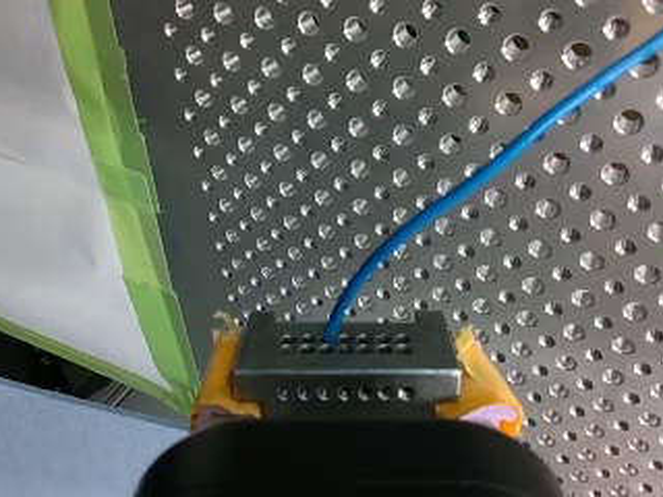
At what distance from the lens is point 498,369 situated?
30.8 cm

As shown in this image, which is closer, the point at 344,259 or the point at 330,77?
the point at 330,77

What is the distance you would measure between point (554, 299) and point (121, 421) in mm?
390

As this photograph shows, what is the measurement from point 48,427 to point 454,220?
45.4 cm

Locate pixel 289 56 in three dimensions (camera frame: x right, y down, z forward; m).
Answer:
(-0.017, -0.078, 0.258)

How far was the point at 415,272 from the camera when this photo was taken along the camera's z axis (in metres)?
0.30

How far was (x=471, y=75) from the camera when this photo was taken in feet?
0.74

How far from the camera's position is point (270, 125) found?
11.17 inches

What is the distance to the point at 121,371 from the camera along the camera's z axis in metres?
0.53

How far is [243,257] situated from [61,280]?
201mm

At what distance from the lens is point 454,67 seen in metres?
0.23

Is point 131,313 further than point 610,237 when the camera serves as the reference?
Yes

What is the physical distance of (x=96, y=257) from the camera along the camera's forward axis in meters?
0.43

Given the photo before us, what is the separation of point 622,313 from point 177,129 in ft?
0.73

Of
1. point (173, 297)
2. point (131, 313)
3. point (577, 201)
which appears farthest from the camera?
point (131, 313)

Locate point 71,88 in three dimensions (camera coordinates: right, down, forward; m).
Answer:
(-0.138, -0.085, 0.335)

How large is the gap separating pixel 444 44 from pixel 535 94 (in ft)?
0.12

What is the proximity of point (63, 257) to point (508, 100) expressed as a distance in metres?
0.35

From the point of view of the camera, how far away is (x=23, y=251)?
1.586 feet

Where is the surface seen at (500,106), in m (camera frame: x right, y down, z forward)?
(0.062, -0.052, 0.230)

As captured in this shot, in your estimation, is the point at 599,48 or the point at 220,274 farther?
the point at 220,274

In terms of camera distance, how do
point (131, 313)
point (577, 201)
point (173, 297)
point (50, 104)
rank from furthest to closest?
point (131, 313) → point (173, 297) → point (50, 104) → point (577, 201)

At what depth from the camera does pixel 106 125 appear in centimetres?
33.7
